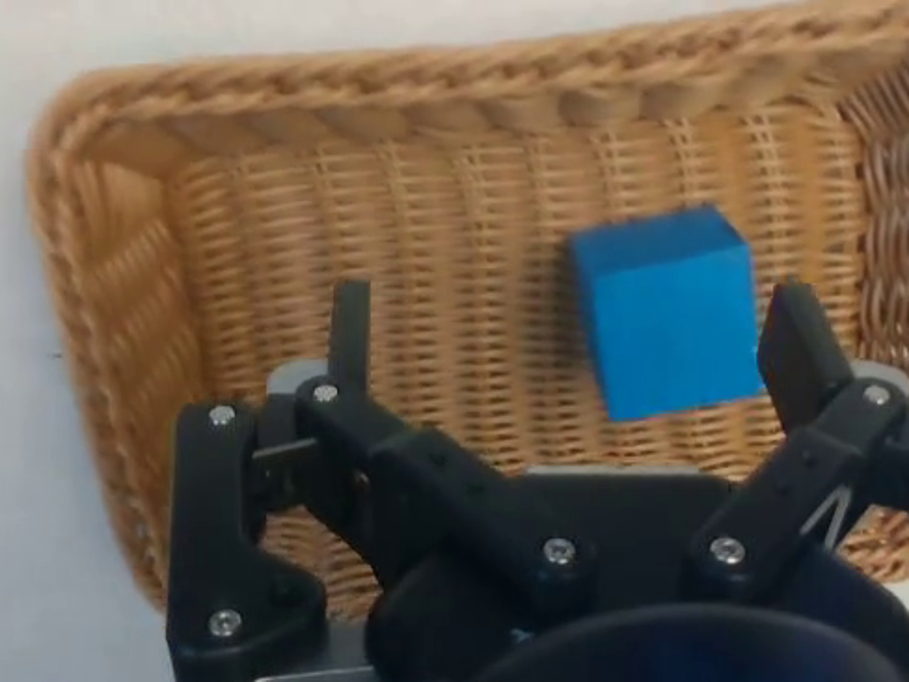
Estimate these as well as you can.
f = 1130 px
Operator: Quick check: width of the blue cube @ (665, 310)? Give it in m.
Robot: About 0.052 metres across.
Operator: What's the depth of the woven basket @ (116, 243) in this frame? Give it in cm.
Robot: Depth: 35.7 centimetres.
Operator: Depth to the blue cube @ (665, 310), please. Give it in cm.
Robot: Roughly 35.2 centimetres from the viewpoint.
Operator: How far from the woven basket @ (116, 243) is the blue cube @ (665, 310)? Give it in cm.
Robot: It comes to 17.3 centimetres.
